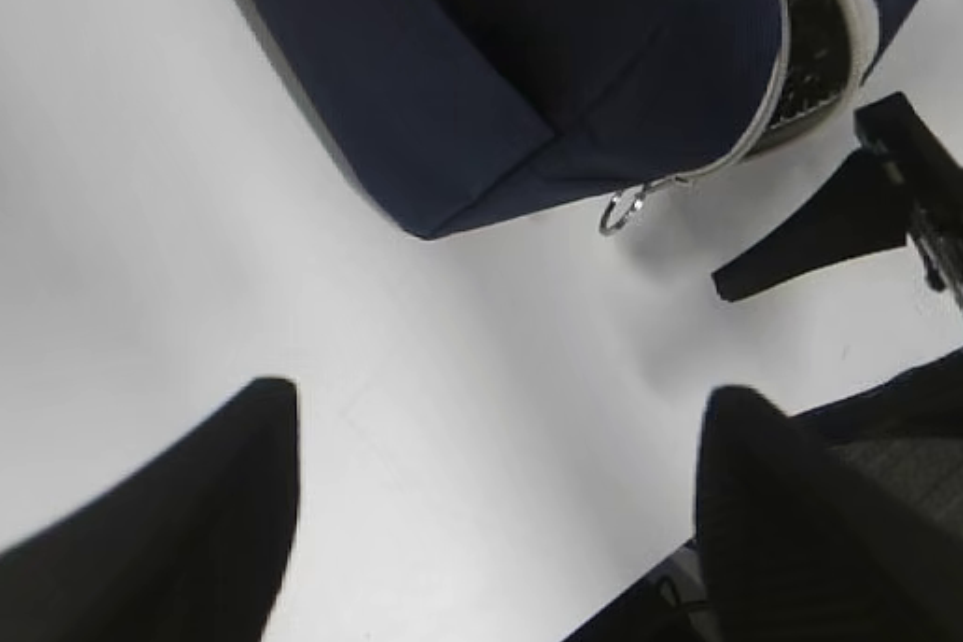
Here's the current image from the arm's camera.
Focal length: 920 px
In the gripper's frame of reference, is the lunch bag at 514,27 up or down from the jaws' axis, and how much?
up by 4.5 cm
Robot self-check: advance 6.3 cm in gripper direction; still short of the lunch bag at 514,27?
yes
